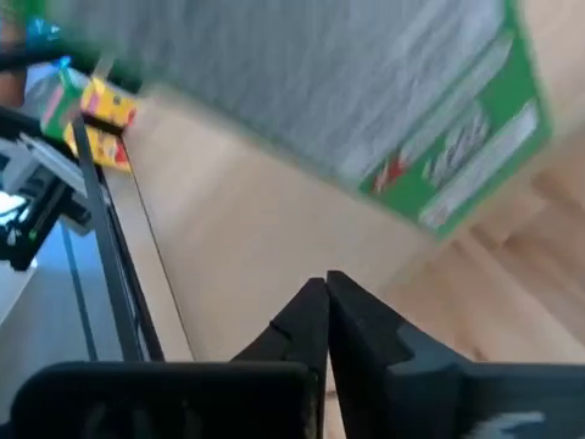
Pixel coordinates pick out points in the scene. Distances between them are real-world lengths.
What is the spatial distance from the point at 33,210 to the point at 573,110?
2.694 feet

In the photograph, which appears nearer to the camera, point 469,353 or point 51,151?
point 469,353

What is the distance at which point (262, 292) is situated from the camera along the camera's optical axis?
0.167m

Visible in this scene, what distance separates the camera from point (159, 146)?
9.55 inches

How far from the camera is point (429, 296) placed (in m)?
0.270

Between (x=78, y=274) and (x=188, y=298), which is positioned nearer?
(x=188, y=298)

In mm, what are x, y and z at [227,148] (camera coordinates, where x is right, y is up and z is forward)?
(-33, 36, 201)

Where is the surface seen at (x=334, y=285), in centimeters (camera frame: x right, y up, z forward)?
(1.0, -1.6, 9.3)

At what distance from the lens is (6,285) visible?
313.5 cm

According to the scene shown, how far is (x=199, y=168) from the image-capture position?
0.212 meters

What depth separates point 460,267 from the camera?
26.2cm

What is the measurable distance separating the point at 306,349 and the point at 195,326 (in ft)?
0.450

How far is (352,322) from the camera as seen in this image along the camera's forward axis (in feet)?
0.245

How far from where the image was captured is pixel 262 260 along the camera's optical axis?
17.1 cm

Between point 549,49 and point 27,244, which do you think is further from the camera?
point 27,244

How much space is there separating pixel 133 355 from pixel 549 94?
0.279 meters

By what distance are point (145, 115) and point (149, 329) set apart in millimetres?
152
